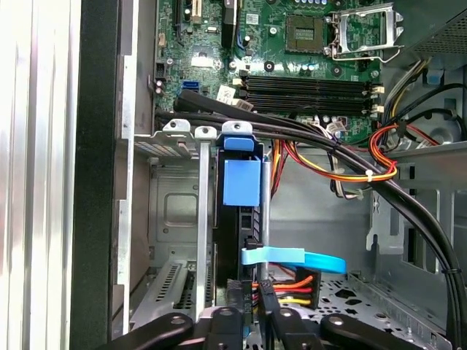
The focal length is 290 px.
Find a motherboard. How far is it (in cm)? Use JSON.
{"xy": [252, 55], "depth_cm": 30.7}
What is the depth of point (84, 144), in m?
0.142
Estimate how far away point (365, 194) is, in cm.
32.6
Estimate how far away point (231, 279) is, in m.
0.166
